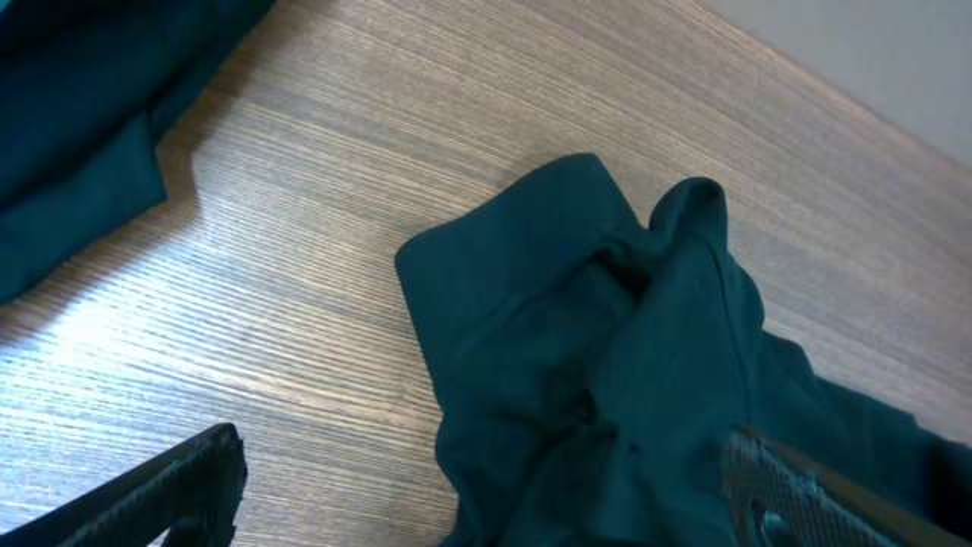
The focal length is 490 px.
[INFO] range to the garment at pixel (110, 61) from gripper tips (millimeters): 209
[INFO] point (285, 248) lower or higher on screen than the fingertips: higher
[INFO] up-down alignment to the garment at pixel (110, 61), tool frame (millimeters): up: 63
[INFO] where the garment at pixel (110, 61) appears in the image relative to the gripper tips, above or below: above
